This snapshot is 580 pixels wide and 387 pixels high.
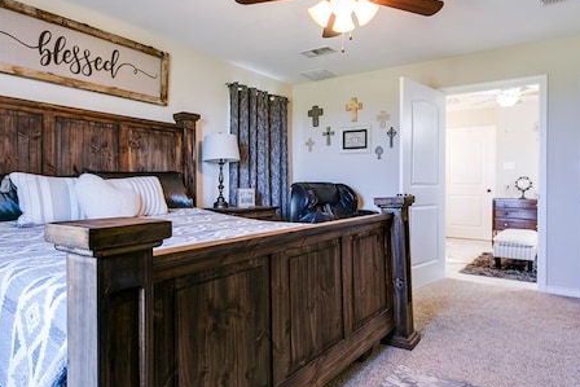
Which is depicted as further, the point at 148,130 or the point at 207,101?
the point at 207,101

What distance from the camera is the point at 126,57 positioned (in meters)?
3.21

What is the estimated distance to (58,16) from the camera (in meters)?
2.77

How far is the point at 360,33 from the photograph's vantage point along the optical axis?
11.0 feet

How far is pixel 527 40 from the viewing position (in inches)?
138

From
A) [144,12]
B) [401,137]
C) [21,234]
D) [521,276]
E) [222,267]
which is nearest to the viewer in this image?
[222,267]

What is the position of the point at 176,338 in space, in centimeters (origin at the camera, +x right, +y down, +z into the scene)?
(-32, 41, 114)

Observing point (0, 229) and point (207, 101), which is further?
point (207, 101)

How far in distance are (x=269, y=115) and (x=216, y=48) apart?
1.11 m

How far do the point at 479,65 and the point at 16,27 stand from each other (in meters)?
3.93

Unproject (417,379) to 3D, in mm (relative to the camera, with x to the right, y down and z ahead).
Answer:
(645, 938, 1997)

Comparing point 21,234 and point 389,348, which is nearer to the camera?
point 21,234

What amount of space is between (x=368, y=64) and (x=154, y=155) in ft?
8.12

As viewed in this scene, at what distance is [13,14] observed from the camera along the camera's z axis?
101 inches

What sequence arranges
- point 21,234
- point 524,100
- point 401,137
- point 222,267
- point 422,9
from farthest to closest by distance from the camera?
1. point 524,100
2. point 401,137
3. point 422,9
4. point 21,234
5. point 222,267

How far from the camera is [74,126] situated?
2.83 m

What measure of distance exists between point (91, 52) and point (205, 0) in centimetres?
98

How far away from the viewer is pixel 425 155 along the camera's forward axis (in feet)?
12.6

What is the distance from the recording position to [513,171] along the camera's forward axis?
20.9 feet

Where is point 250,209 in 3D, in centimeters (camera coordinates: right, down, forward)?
(-37, 14, 371)

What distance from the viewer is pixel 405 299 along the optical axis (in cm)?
241

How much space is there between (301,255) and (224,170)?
2.63 metres

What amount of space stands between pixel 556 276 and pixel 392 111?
7.41 feet
